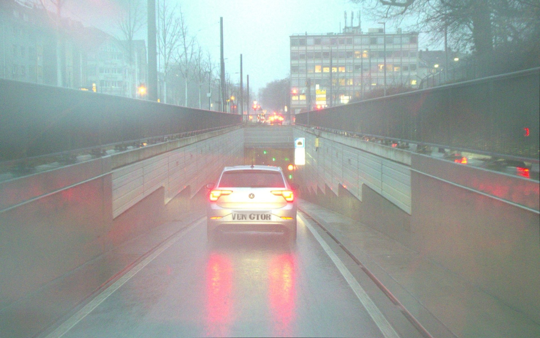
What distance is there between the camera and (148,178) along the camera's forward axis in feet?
62.8

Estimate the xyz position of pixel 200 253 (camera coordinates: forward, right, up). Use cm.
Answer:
(1713, -120, -154)

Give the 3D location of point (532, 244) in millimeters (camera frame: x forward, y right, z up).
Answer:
(8808, 2416, -715)

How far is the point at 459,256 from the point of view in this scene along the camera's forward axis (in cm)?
1229

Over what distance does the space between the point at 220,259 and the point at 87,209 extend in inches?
176

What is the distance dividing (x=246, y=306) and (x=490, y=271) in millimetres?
7232

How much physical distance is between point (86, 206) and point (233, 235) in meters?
4.59

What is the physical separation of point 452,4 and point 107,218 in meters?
33.7

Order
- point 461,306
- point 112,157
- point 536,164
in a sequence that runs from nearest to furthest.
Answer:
1. point 536,164
2. point 461,306
3. point 112,157

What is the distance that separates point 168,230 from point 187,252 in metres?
0.55

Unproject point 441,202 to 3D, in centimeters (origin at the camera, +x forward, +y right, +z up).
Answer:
(1357, 245, -52)

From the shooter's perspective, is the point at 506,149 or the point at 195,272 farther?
the point at 195,272

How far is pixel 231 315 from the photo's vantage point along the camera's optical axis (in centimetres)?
1696

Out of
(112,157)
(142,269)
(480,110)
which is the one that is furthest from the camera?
(112,157)

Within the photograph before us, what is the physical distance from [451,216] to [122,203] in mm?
5847

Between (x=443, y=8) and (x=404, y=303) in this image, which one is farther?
(x=443, y=8)

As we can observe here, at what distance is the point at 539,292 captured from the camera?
8436mm

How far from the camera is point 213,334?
55.3ft

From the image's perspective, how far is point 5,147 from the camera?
32.2 feet

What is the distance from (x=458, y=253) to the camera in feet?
40.5

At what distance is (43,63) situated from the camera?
35.9 m

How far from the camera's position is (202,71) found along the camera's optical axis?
1952 inches

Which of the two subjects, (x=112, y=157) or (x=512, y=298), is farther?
(x=112, y=157)
